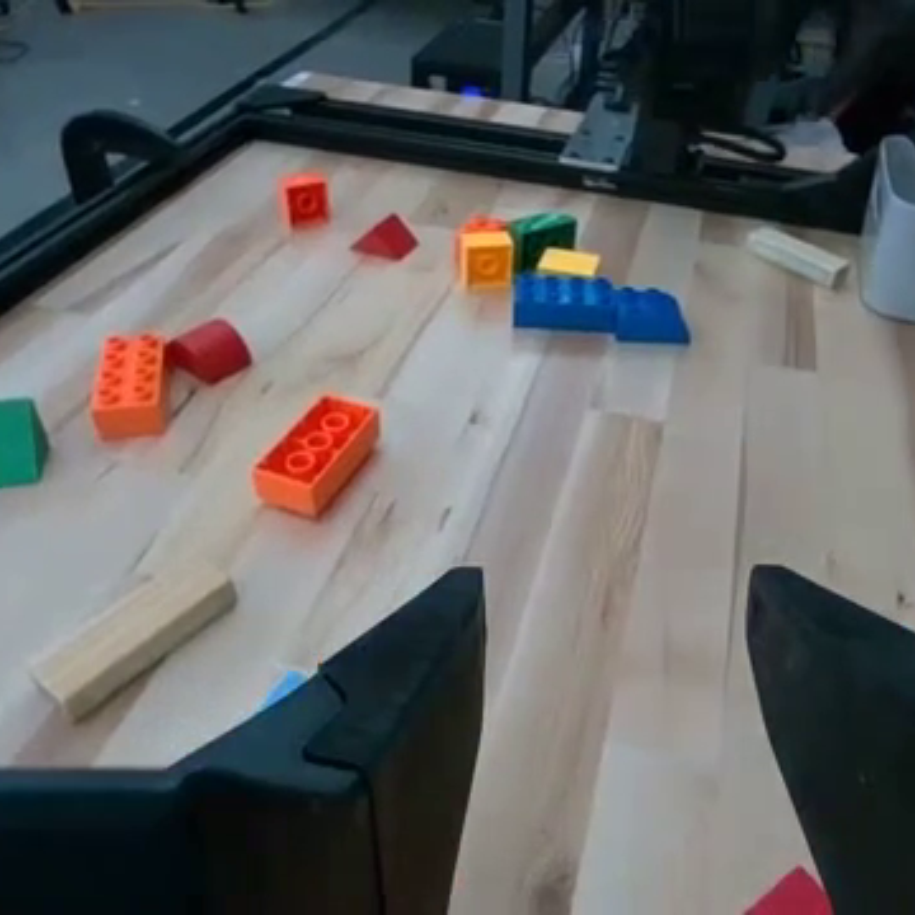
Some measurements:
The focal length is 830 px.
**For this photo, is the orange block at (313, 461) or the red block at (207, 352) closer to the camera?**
the orange block

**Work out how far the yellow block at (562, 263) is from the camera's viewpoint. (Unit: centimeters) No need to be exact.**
55 cm

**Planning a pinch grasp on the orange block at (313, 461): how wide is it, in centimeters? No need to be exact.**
4 cm

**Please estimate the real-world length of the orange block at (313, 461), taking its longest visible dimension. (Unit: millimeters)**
66 mm

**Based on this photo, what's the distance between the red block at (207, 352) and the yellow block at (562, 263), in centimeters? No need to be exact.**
23 cm

